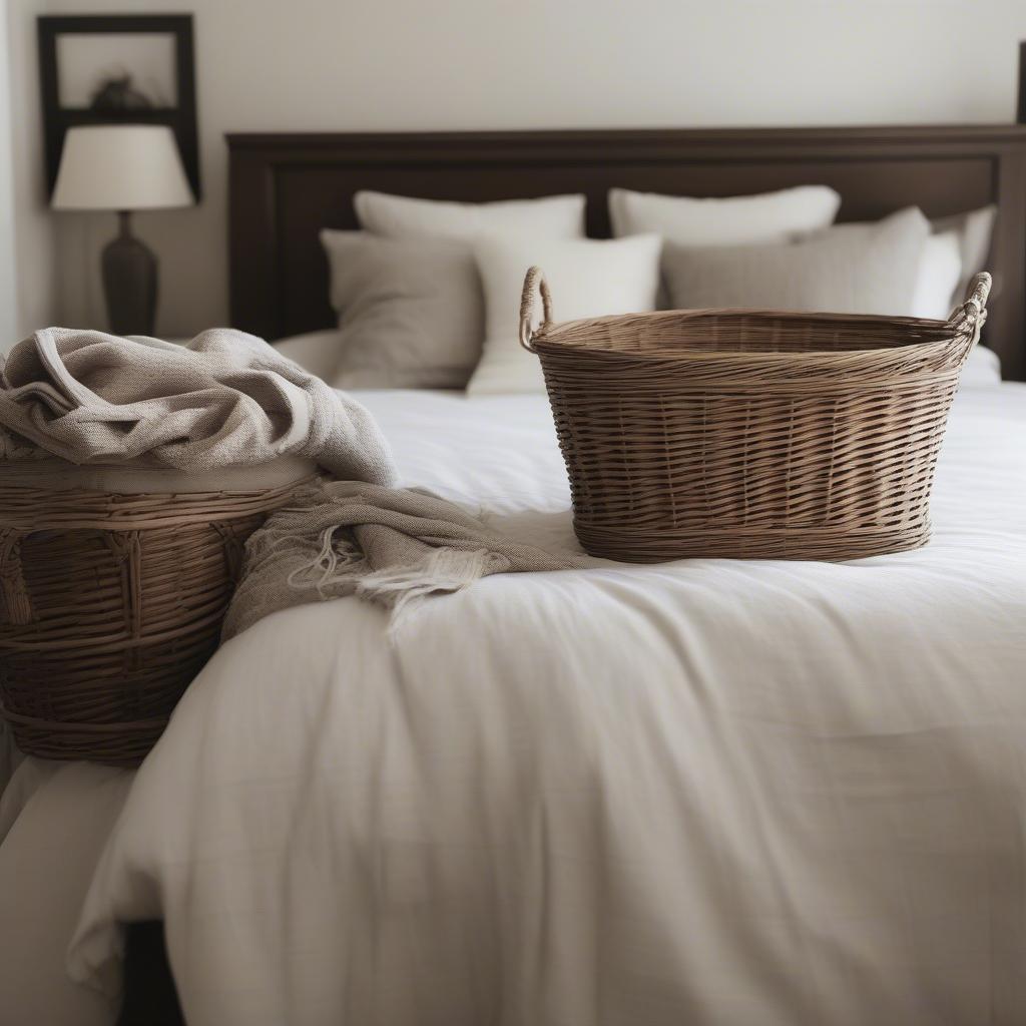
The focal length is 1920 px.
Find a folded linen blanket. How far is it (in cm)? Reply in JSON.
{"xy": [373, 552], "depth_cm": 252.3}
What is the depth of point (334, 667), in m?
2.370
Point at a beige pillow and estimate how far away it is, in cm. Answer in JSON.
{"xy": [807, 271], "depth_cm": 382.4}
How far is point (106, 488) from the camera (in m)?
2.520
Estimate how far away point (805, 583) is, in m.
2.434
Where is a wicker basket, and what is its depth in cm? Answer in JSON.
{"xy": [750, 428], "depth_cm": 248.5}
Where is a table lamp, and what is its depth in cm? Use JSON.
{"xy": [124, 190], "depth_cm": 416.5}
